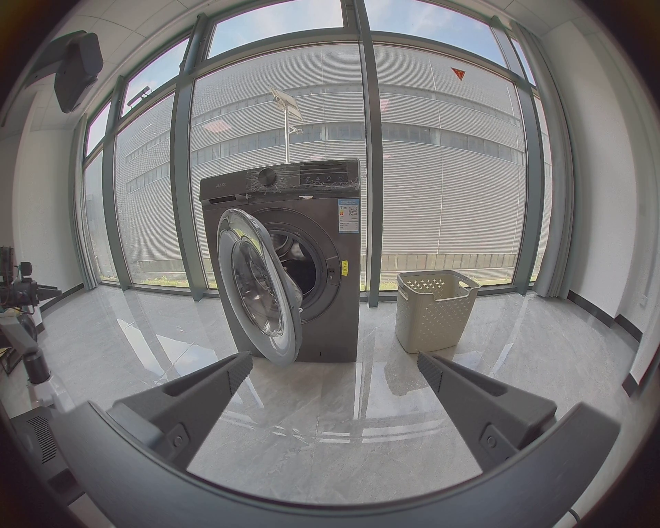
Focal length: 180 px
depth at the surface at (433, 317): 699 mm
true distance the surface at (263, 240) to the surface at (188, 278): 1417 mm
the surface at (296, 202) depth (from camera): 544 mm
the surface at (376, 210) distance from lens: 1026 mm
